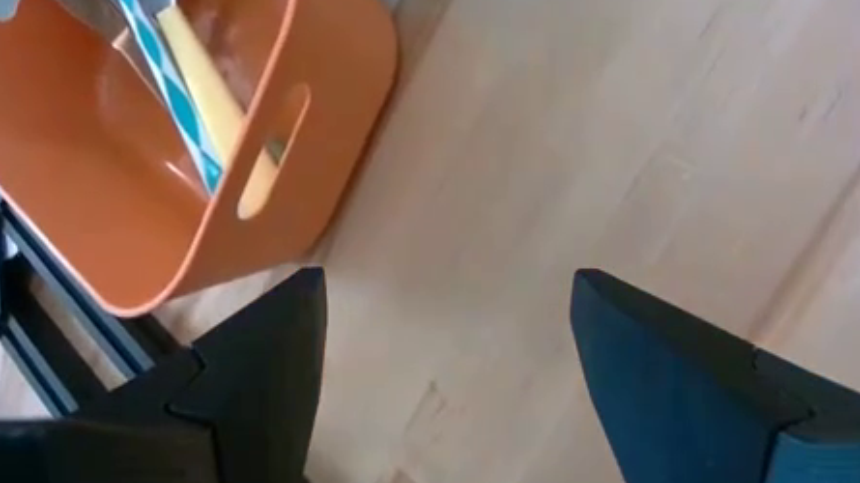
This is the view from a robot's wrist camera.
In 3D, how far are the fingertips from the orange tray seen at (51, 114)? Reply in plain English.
Around 28.6 cm, I'd say.
